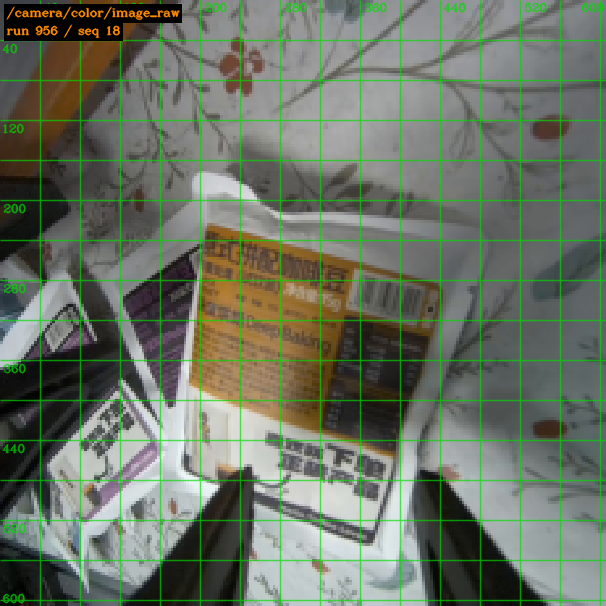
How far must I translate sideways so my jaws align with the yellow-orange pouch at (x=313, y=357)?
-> 1cm left
